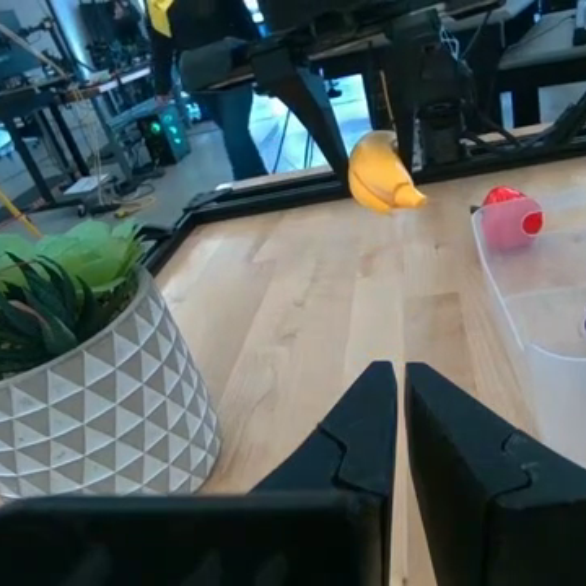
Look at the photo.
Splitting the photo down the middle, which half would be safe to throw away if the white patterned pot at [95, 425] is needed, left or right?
right
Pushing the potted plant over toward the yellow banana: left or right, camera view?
right
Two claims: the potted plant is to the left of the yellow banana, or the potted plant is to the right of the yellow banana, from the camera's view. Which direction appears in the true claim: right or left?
left
